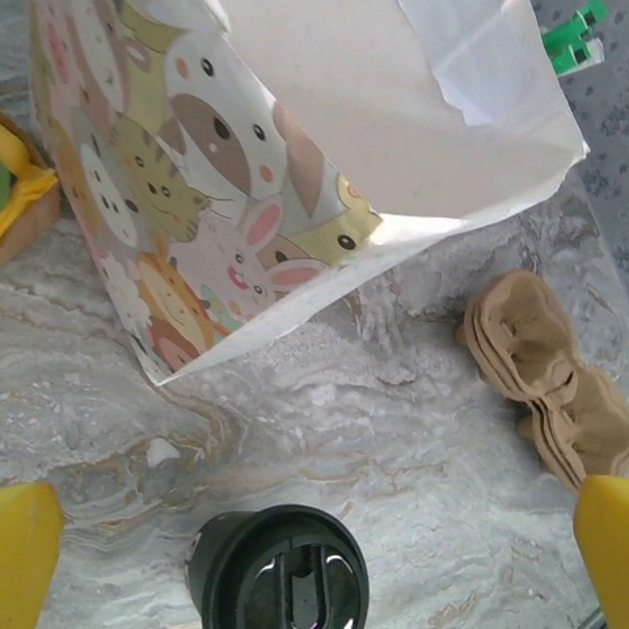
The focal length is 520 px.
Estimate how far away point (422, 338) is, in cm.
47.3
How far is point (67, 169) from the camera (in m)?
0.277
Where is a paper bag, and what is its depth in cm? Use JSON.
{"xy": [218, 134], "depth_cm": 14.7}
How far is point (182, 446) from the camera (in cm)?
35.7
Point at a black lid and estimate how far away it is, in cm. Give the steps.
Position in the image: (291, 573)
Opposite edges: (215, 567), (364, 567)
Apparent size = 364 - 215 = 149 px
Actual size ≈ 7.6 cm
Depth = focal length * actual size / apparent size = 520 * 7.6 / 149 = 26.5 cm
